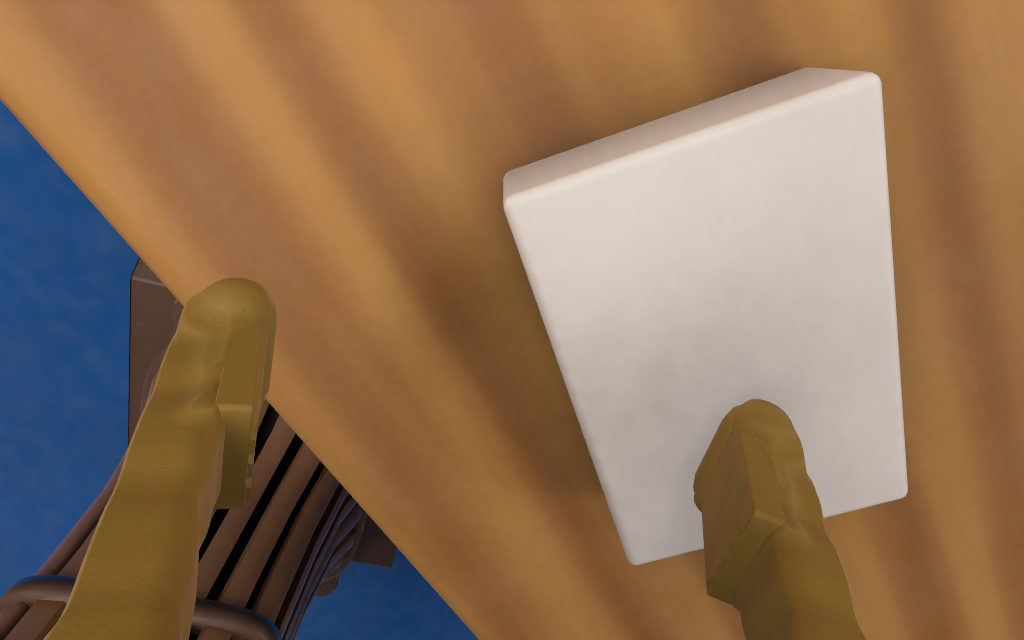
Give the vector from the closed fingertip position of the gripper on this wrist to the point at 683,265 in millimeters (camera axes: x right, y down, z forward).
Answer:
(46, -31, 13)

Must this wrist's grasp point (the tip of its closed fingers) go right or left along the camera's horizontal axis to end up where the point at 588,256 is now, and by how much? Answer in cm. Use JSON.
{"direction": "right", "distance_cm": 2.1}

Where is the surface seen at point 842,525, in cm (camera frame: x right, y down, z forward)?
(13.1, 8.2, 23.2)

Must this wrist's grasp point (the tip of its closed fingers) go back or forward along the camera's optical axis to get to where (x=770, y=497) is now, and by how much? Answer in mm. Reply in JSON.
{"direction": "back", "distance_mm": 28}

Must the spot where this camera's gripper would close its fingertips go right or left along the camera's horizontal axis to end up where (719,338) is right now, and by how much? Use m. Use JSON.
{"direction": "right", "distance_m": 0.058}

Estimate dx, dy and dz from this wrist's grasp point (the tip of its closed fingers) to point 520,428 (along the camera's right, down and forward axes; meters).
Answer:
(0.005, 0.022, 0.076)

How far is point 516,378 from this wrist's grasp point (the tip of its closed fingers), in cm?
6.7

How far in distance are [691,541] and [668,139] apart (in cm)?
12.6

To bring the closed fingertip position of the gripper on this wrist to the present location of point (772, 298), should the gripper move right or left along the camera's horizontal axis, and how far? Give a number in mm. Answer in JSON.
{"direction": "right", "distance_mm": 70}

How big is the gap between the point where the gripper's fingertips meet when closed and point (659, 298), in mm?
49

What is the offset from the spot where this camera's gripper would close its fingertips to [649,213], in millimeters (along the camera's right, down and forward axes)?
(36, -43, 7)

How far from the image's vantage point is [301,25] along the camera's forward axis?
0.155m

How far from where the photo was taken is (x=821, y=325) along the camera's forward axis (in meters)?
0.155

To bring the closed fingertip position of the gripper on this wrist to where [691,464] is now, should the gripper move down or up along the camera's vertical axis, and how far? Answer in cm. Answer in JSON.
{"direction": "down", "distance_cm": 2.6}

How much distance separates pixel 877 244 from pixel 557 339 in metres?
0.083

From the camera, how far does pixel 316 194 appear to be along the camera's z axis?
17.4cm

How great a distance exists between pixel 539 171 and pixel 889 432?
4.97 inches

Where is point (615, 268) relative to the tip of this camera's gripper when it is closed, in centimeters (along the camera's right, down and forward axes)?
(2.8, -3.0, 1.3)

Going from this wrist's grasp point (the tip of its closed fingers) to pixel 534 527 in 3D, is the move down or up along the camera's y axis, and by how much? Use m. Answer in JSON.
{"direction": "down", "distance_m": 0.065}

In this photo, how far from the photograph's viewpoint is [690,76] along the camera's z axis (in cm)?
16.1
